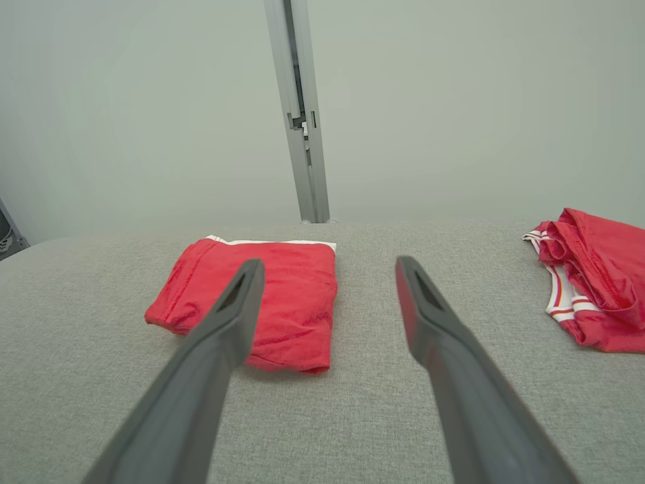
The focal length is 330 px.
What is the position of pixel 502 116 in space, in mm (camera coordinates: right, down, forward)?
(364, -253, 671)

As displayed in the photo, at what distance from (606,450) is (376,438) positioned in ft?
0.460

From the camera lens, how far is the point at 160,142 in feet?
2.714

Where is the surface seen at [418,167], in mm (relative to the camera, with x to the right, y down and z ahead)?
(217, -166, 749)

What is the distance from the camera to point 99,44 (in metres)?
0.730

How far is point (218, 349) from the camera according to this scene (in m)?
0.077

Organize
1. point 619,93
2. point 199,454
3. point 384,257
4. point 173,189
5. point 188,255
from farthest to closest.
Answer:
point 173,189, point 619,93, point 384,257, point 188,255, point 199,454

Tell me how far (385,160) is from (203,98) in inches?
17.30

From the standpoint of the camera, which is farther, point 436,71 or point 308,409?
point 436,71

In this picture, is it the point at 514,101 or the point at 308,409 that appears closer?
the point at 308,409

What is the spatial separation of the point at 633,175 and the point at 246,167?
2.787 feet

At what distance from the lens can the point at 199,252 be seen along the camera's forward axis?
0.351 metres

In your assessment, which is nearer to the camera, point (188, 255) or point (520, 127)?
point (188, 255)

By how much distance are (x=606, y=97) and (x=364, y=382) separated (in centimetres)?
73.9

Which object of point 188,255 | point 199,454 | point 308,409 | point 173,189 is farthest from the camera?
point 173,189

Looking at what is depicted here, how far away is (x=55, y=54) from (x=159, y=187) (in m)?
0.386

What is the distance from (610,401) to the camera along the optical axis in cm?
22.4

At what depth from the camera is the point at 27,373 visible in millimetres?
306

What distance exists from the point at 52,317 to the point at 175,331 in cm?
20.3

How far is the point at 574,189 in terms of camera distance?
2.346 feet

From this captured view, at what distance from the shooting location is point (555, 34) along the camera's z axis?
59.1 centimetres

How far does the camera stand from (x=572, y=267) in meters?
0.326

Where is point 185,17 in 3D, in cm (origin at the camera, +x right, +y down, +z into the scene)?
(-28.5, -46.8, 67.7)
